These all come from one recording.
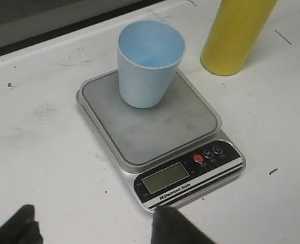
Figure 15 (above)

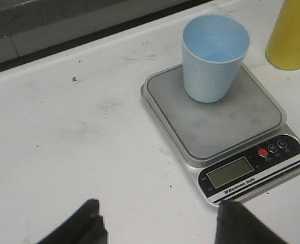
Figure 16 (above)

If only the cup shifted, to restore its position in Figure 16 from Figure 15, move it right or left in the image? right
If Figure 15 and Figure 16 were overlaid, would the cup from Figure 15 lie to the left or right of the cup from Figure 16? left
